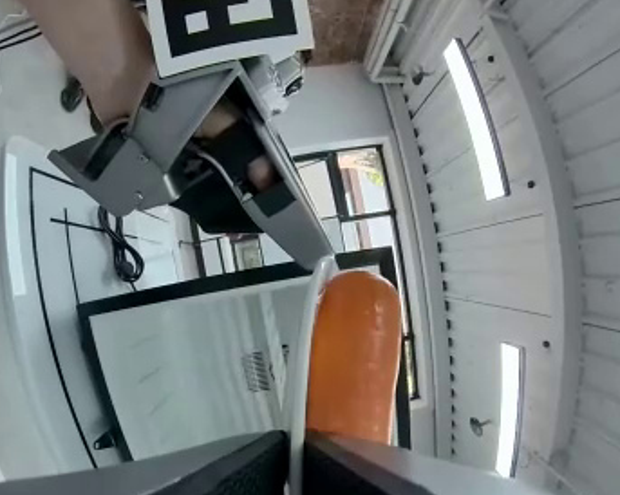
**Guess how far point (201, 382) is from the lens. Give it in m.**
Looks like 0.5 m.

**Which of point (470, 239) and point (526, 275) is at the front, depth-wise?**
Looks like point (526, 275).

**the depth at point (530, 389)? Give it in m.**
Roughly 1.7 m.

**Determine whether point (429, 112) is positioned farther from the camera than point (78, 447). (yes/no)**
Yes.

**How far is it from point (201, 382) over to point (443, 342)? Give it in m.**
Somewhere around 3.4 m.

**How far is point (470, 239) located from point (526, 275)? Give it in m.**
Just about 0.8 m.

**In this picture, how far from the camera is point (443, 342)? Give it in m.**
Close to 3.1 m.

**Can you measure point (429, 112) to point (530, 389)? Give it in m.**
They're about 2.9 m apart.

